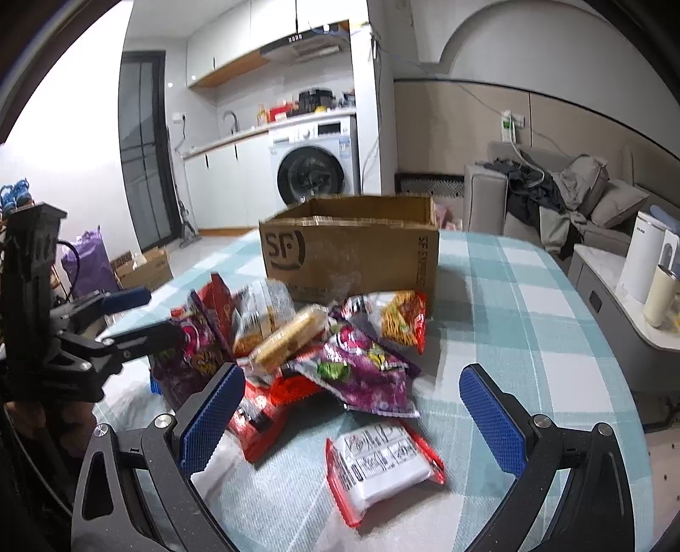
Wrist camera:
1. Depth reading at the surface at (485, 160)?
~2144 millimetres
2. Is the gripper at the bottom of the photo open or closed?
Open
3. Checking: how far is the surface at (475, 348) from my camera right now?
~245 millimetres
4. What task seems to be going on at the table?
Snack packets seem to be being picked up, perhaps to move them into or out of the cardboard box.
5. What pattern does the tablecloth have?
Checks in pale blue-green and white
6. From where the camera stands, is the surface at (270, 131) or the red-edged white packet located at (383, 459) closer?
the red-edged white packet located at (383, 459)
